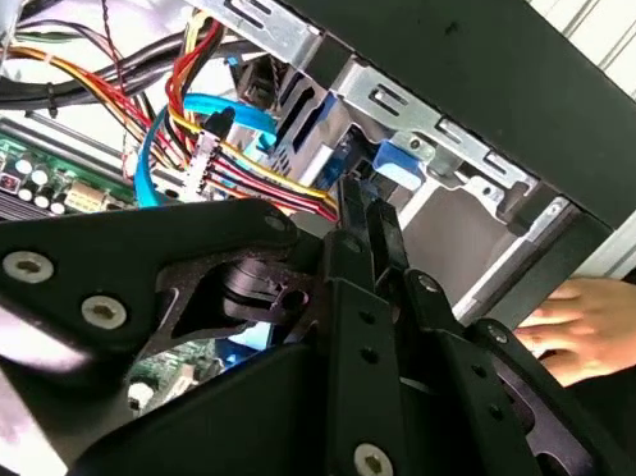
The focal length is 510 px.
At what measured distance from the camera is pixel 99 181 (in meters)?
0.311

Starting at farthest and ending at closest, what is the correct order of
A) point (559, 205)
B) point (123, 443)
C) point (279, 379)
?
point (559, 205) > point (279, 379) > point (123, 443)

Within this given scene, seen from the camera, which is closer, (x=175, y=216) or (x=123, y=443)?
(x=123, y=443)

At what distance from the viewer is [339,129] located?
18.4 centimetres

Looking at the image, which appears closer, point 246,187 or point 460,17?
point 460,17

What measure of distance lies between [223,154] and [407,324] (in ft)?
0.251

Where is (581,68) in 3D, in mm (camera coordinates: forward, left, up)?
(149, -78, 50)

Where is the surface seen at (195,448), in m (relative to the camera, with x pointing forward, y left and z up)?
(0.062, 0.015, -0.026)

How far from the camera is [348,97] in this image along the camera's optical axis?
148 mm

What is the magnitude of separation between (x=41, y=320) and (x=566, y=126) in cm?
15.5

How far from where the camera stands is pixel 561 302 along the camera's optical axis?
42.7 centimetres

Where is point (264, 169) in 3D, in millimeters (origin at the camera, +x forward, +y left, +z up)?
(157, 16, 21)

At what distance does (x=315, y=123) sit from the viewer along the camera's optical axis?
0.206m

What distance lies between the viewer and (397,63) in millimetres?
140

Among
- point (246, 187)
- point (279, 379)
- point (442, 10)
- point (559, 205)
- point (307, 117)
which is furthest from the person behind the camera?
point (307, 117)

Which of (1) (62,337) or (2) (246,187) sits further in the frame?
(2) (246,187)

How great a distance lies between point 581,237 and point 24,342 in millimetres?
182

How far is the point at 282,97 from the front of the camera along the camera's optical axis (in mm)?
262

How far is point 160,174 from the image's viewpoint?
0.325 metres

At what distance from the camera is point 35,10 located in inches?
10.53

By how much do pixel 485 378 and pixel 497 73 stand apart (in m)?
0.093

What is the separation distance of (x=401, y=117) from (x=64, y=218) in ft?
0.341

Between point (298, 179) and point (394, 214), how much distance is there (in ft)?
0.150
